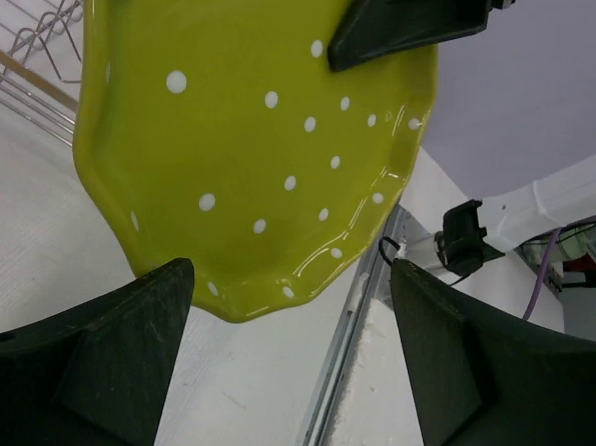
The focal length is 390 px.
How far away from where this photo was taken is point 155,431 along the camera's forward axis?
0.115 metres

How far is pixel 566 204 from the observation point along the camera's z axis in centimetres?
43.1

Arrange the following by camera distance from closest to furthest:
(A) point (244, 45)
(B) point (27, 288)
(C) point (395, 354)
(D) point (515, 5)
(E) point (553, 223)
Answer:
(A) point (244, 45) → (B) point (27, 288) → (E) point (553, 223) → (C) point (395, 354) → (D) point (515, 5)

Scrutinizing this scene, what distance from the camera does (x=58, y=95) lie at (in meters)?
0.385

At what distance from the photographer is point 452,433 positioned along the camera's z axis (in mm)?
88

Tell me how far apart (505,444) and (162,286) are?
0.096 meters

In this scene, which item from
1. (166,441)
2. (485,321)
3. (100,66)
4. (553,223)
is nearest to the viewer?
(485,321)

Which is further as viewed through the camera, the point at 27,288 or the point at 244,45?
the point at 27,288

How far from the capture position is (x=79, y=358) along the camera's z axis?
2.98 inches

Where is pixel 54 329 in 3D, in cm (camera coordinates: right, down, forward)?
(-5.1, 2.2, 8.2)

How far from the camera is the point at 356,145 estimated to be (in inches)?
8.85

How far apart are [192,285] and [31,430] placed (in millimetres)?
88

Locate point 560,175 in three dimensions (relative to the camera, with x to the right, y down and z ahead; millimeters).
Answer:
(308, -56, 449)

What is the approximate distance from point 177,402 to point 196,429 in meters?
0.032

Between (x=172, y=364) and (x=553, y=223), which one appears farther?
(x=553, y=223)

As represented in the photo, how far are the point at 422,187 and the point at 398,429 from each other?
17.47 inches

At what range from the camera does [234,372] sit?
1.335 feet

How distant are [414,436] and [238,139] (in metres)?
0.510

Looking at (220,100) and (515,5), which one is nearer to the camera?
(220,100)

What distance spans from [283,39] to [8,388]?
15.5 centimetres

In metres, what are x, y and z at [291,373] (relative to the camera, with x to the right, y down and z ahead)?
(-0.007, 0.173, 0.448)

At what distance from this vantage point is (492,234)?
49.3 cm

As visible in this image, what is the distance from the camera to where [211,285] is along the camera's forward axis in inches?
7.22
